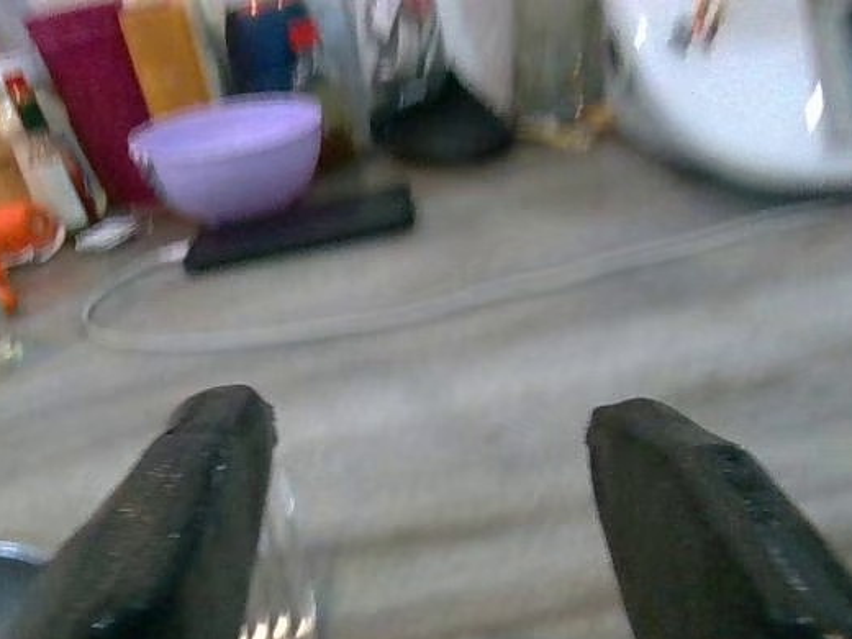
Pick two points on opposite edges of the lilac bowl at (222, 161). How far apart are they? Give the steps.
Actual span ≈ 12.1 cm
Edge pixels: (149, 178), (320, 140)
Span in pixels = √((320 − 149)² + (178 − 140)²) = 175 px
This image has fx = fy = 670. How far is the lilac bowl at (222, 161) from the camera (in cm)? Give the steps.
Depth = focal length × actual span / span in pixels = 670 × 12.1 / 175 = 46.3 cm
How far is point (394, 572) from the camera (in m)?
0.19
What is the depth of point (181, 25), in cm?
51.2
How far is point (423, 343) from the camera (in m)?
0.30
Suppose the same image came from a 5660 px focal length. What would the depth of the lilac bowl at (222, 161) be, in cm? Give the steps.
Depth = focal length × actual span / span in pixels = 5660 × 12.1 / 175 = 391.3 cm
